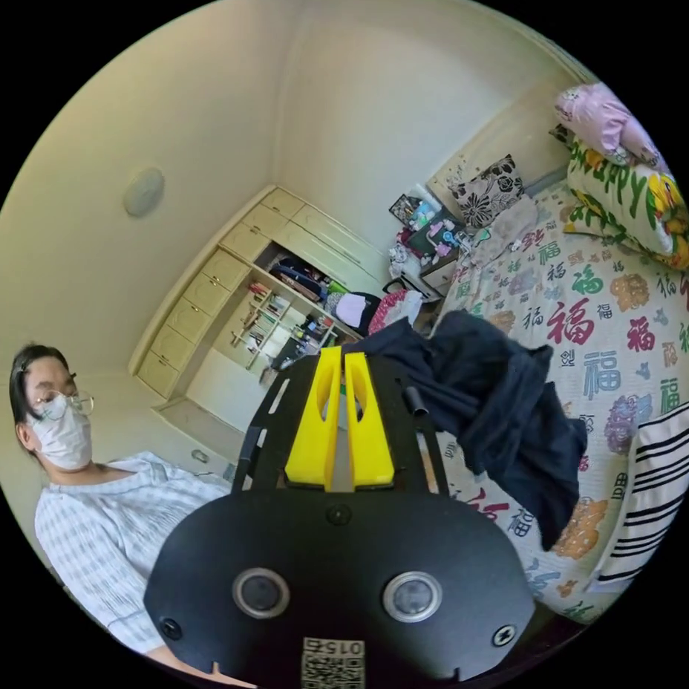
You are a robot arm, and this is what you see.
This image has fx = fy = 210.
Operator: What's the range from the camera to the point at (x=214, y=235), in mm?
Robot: 2385 millimetres
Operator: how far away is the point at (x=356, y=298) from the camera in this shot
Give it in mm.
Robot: 2503 millimetres
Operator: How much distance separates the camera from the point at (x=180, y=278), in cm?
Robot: 222.9 centimetres
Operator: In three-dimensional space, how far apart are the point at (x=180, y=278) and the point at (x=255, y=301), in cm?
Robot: 117.8 centimetres
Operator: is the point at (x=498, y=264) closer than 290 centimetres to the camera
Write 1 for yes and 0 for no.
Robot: 1
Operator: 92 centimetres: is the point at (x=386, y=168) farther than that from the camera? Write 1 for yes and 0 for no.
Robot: 1
